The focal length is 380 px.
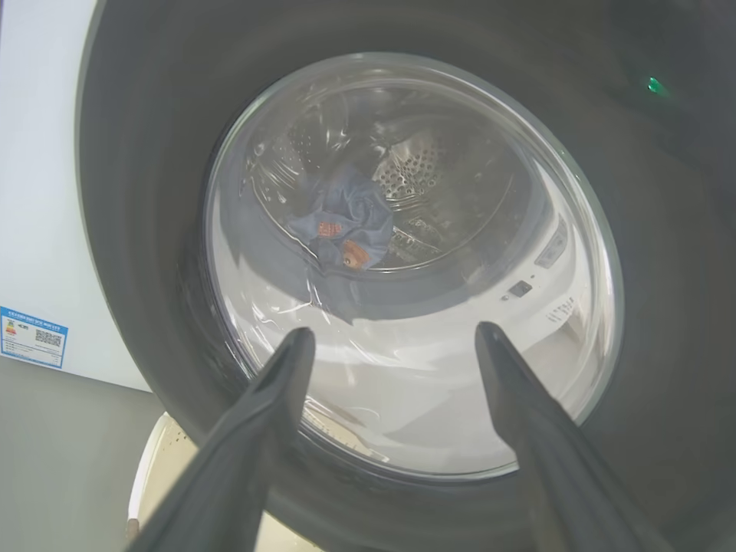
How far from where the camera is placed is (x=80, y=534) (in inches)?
17.11

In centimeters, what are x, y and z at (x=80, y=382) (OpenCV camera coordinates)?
(-39.9, 14.8, 53.9)

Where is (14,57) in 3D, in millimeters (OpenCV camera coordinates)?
(-287, -178, 320)

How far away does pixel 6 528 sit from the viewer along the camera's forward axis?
0.402m

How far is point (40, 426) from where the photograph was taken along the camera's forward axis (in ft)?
1.576

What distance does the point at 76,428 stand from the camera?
1.644ft

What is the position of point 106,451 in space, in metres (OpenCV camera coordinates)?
(-0.343, 0.232, 0.503)

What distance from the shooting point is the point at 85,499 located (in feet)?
1.504

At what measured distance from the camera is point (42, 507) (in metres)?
0.431

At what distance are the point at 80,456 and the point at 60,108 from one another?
41.3 centimetres

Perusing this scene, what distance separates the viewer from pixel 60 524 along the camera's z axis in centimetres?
43.1

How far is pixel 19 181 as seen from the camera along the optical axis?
0.380m

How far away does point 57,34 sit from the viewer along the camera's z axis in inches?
11.90
